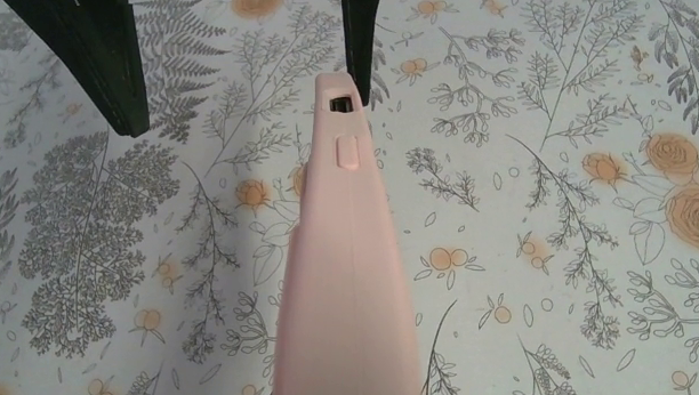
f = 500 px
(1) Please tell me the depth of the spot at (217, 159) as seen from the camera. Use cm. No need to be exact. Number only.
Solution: 32
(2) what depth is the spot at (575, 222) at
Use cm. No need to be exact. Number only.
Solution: 27
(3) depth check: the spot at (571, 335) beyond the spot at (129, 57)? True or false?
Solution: True.
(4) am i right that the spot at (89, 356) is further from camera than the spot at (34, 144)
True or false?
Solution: False.
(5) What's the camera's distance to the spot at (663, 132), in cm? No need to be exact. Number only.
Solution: 29
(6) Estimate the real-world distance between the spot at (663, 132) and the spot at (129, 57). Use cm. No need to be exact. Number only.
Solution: 28
